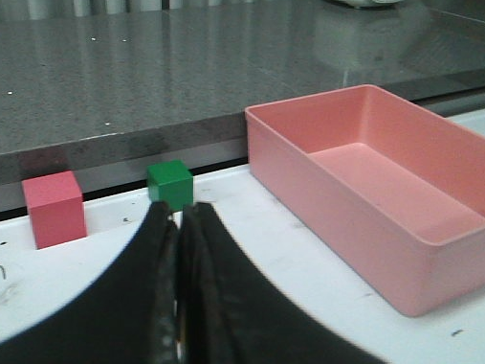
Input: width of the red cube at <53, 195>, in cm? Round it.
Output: 6 centimetres
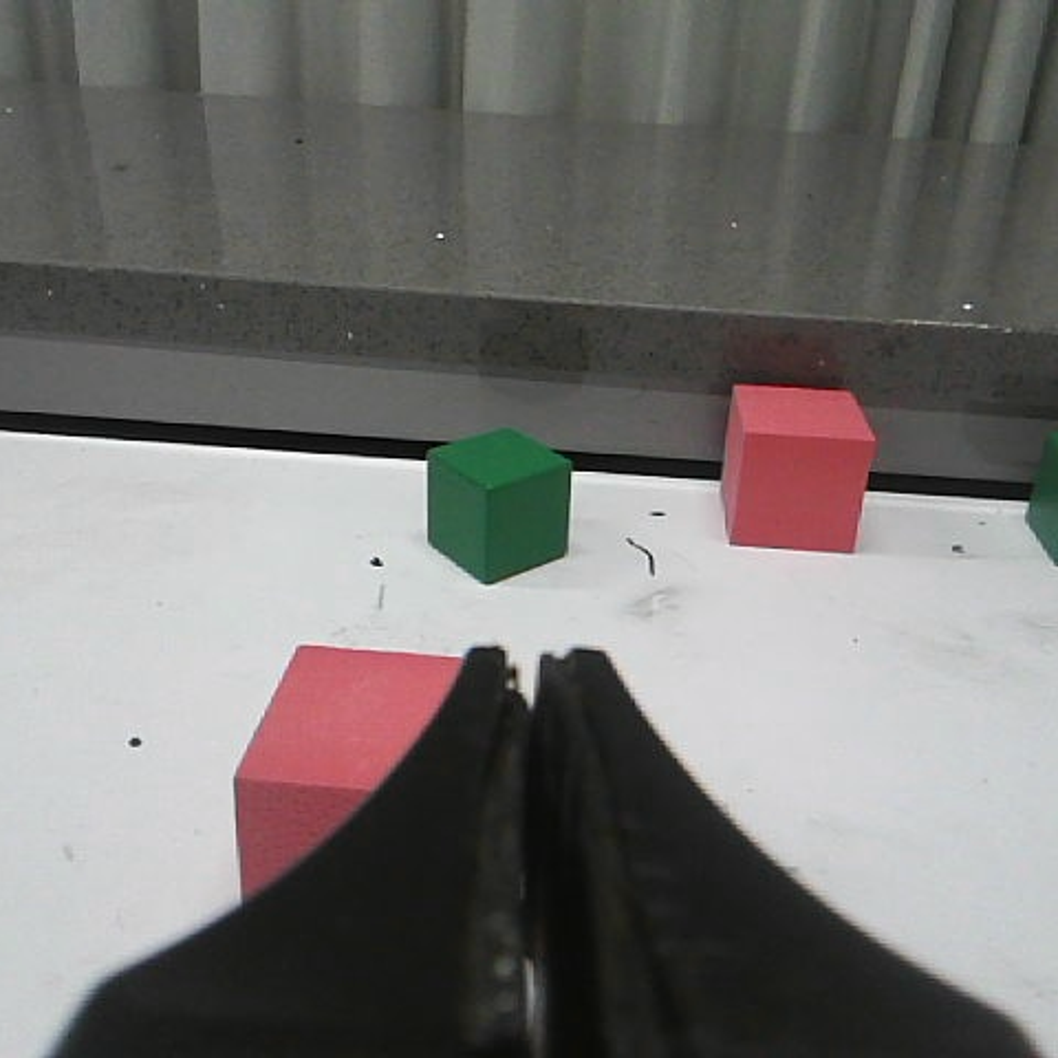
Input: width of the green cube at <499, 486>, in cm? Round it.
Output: 6 centimetres
